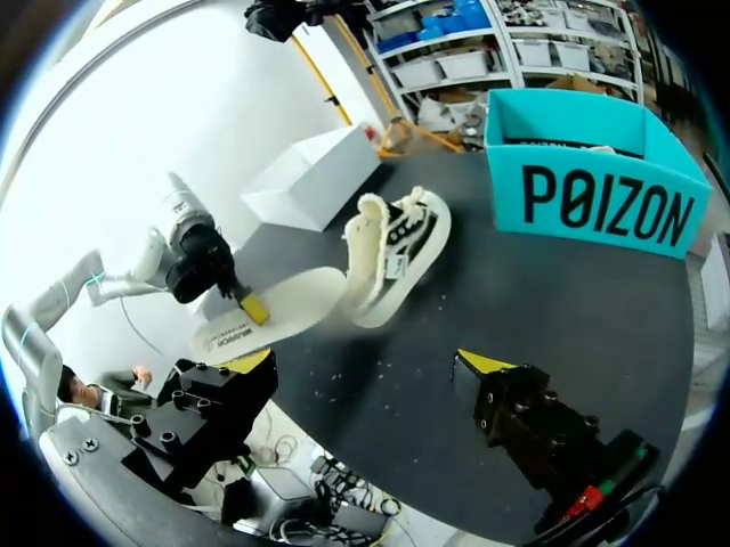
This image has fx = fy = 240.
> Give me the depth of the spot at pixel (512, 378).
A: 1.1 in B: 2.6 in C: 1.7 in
B: 2.6 in
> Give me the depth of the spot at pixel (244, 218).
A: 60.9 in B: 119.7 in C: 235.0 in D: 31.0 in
A: 60.9 in
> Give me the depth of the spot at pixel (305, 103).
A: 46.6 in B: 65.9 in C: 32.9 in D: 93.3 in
B: 65.9 in
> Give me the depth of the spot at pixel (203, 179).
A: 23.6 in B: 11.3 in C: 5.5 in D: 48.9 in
D: 48.9 in
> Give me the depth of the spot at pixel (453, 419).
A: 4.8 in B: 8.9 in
B: 8.9 in
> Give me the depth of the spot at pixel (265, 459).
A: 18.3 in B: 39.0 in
B: 39.0 in
